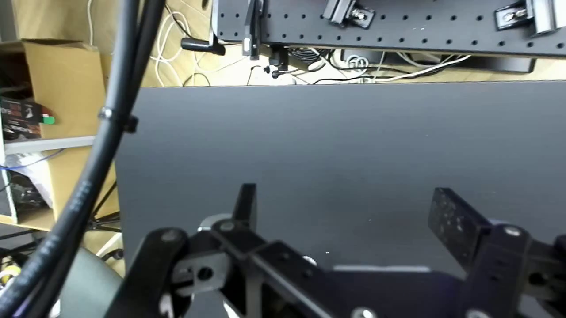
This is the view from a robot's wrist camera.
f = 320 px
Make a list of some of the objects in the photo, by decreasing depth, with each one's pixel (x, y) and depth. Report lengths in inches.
1. cardboard box: [67, 77], 59.7 in
2. black product box: [20, 118], 51.7 in
3. white cable: [361, 64], 48.4 in
4. black perforated metal plate: [468, 26], 16.8 in

